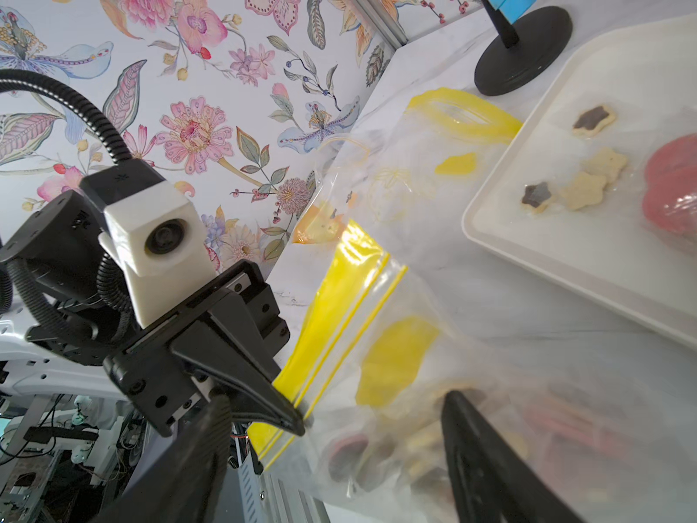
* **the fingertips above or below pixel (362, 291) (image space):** below
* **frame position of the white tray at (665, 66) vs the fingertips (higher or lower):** higher
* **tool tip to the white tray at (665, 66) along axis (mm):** 220
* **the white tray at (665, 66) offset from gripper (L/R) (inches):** right 11
